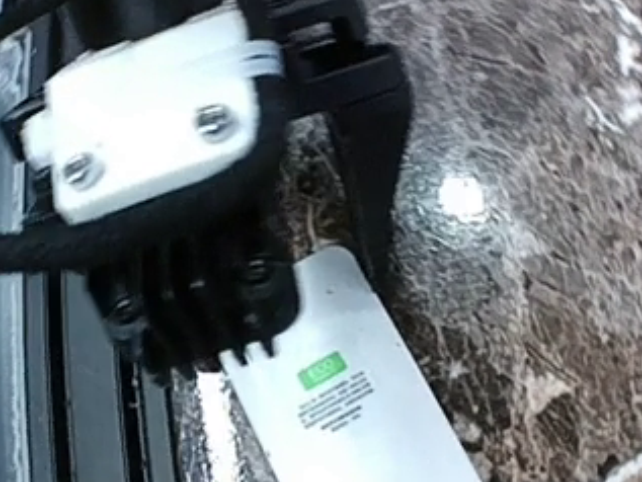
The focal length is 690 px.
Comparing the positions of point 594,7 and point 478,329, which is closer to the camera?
point 478,329

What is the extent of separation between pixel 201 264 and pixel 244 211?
0.034 feet

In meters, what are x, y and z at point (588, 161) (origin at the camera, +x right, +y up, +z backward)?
(0.100, 0.030, -0.246)

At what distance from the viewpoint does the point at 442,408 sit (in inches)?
8.66

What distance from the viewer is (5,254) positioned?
0.100m

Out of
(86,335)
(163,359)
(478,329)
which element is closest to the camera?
(163,359)

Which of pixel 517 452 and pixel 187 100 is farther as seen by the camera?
pixel 517 452

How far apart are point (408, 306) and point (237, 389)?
0.064 meters

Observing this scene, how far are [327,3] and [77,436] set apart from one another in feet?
0.565

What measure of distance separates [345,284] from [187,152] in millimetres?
119

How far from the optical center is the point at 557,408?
0.214m

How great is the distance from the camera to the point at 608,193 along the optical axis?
9.45 inches

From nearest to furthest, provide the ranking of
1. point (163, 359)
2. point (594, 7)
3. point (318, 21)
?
point (163, 359) → point (318, 21) → point (594, 7)

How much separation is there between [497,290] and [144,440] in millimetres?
134

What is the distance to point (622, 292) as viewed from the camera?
0.739 ft

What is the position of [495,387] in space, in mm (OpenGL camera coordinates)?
(58, -47, -220)

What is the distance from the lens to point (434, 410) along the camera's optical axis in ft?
0.667

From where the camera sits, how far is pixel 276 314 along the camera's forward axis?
11.3 centimetres

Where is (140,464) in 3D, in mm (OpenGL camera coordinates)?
(-63, -79, -229)

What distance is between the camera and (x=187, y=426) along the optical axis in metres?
0.230

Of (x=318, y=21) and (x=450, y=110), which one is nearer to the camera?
(x=318, y=21)

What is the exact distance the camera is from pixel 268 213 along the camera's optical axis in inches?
4.21
